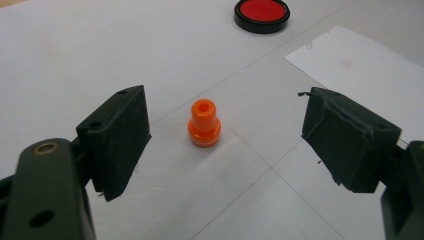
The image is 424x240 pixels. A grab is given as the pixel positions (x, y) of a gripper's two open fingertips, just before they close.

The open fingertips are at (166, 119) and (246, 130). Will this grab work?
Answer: Yes

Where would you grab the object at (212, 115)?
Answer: [[175, 132], [235, 129]]

